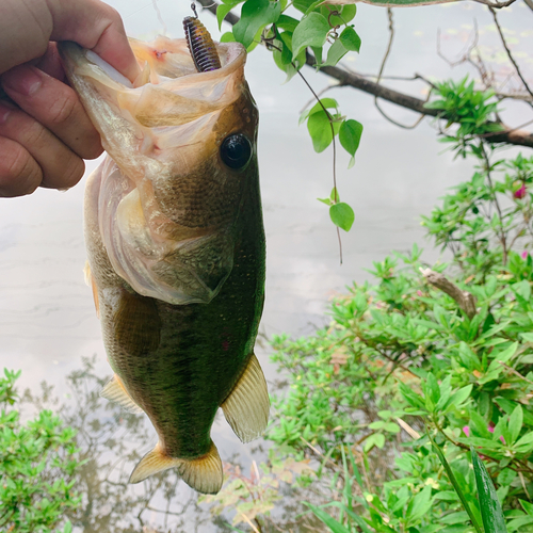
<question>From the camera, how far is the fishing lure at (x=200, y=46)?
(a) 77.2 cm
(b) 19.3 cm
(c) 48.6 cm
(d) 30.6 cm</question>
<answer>(d) 30.6 cm</answer>
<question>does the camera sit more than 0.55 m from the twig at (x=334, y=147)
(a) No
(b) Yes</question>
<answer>(a) No</answer>
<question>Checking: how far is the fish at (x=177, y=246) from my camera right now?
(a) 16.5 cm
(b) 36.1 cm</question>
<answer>(b) 36.1 cm</answer>
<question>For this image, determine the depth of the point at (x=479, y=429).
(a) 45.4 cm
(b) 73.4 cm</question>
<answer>(a) 45.4 cm</answer>
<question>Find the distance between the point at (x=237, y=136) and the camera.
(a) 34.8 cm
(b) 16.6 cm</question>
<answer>(a) 34.8 cm</answer>
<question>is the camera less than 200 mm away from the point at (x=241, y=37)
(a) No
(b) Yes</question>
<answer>(a) No</answer>
